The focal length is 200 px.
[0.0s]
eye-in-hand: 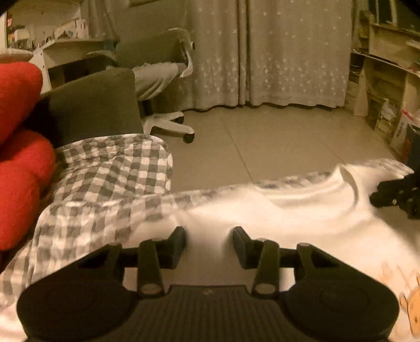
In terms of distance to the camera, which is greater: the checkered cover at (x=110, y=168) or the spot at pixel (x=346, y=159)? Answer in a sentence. The spot at pixel (x=346, y=159), it's more distant.
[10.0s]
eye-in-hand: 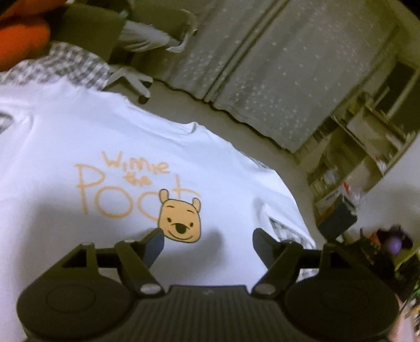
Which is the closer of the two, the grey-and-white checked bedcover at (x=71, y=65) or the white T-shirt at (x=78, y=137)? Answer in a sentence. Pretty sure it's the white T-shirt.
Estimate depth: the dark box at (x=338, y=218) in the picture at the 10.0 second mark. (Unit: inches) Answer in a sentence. That's 45.9 inches.
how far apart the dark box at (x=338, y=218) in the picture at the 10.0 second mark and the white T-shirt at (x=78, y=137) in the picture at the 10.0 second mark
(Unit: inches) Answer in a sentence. That's roughly 58.7 inches.
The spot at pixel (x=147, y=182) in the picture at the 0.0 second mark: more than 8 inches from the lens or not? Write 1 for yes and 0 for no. 1
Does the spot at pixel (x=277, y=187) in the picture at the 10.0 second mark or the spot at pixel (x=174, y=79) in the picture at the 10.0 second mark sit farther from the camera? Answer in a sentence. I'd go with the spot at pixel (x=174, y=79) in the picture at the 10.0 second mark.
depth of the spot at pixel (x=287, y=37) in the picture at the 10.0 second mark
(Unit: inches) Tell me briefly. Close to 47.9 inches.
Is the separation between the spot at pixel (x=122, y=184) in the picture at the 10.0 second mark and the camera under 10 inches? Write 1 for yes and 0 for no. 1
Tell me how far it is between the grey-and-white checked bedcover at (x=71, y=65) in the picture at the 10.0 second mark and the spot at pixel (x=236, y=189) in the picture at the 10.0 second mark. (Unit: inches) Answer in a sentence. I'd say 17.5 inches.
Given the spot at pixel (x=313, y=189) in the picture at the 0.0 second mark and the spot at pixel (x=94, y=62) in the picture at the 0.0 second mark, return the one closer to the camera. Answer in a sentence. The spot at pixel (x=313, y=189) in the picture at the 0.0 second mark is closer to the camera.
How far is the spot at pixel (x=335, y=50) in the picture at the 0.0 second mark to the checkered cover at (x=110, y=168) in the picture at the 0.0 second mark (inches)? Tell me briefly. About 79.6 inches, straight-line.
